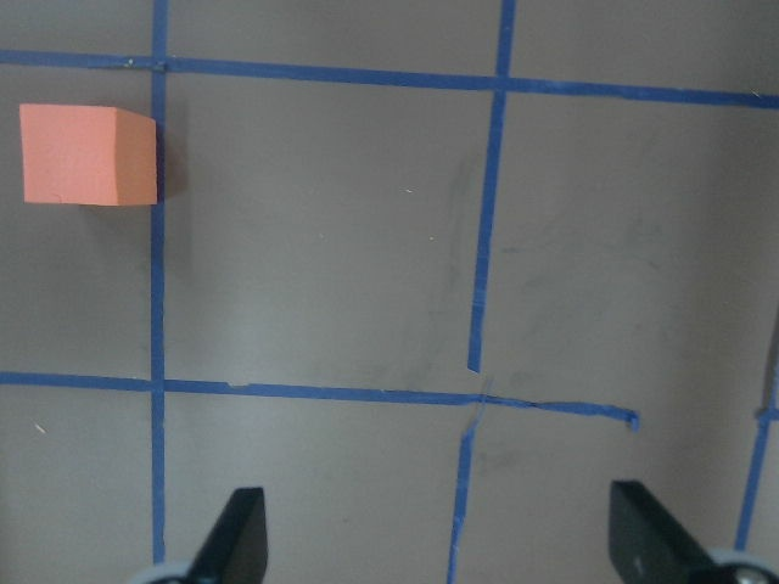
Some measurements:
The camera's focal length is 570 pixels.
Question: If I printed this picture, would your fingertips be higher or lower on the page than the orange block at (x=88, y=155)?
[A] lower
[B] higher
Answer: A

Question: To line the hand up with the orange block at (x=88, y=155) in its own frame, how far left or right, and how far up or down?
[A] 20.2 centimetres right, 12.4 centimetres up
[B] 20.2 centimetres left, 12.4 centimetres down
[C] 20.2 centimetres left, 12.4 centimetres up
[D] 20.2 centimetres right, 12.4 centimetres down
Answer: C

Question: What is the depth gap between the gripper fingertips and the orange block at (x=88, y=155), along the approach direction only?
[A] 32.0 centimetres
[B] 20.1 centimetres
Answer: B

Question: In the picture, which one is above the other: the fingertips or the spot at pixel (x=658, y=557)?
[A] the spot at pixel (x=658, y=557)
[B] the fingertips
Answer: B

